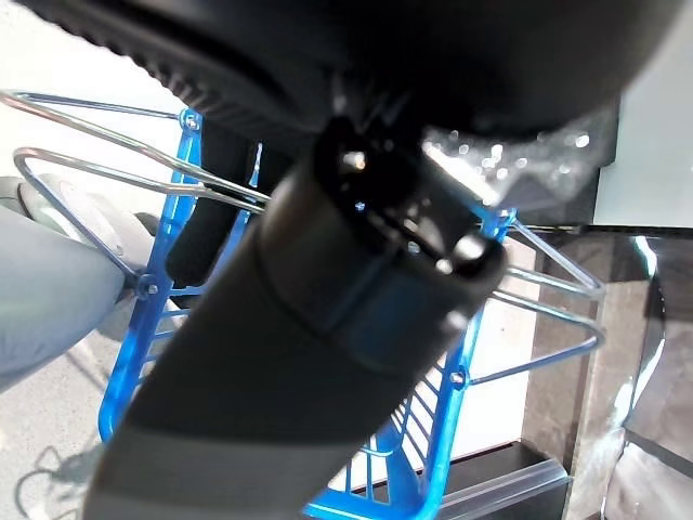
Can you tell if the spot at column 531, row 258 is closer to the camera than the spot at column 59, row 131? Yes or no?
no
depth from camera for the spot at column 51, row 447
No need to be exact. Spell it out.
forty-nine centimetres
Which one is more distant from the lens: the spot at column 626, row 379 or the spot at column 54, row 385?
the spot at column 626, row 379
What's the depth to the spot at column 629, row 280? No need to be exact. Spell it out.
seventy-one centimetres
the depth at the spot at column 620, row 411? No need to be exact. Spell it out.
seventy-eight centimetres
